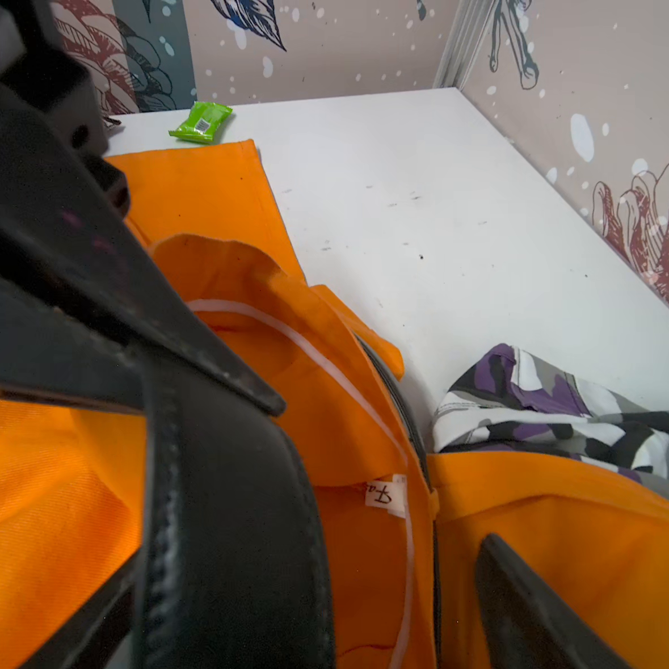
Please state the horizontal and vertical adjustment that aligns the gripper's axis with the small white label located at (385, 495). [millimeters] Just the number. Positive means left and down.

-39, 111

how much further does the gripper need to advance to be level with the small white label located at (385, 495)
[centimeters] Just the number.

11.8

